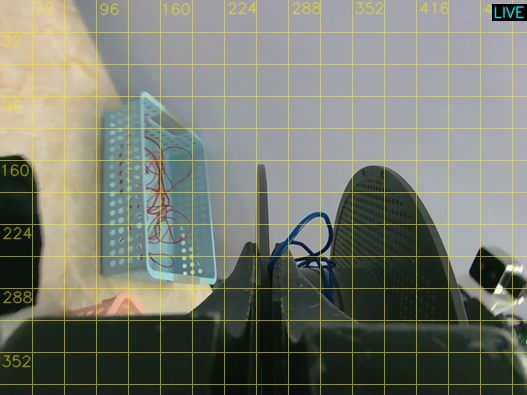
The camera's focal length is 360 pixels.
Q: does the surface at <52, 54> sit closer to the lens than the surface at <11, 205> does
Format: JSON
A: {"answer": false}
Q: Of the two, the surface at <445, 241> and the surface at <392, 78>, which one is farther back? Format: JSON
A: {"answer": "surface at <445, 241>"}
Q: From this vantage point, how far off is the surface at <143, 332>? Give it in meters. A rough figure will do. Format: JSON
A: {"answer_m": 0.03}
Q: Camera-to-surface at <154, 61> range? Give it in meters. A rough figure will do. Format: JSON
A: {"answer_m": 0.68}
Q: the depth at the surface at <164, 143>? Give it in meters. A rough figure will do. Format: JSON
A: {"answer_m": 0.71}
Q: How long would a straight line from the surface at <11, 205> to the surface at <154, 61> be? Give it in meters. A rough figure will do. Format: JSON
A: {"answer_m": 0.51}
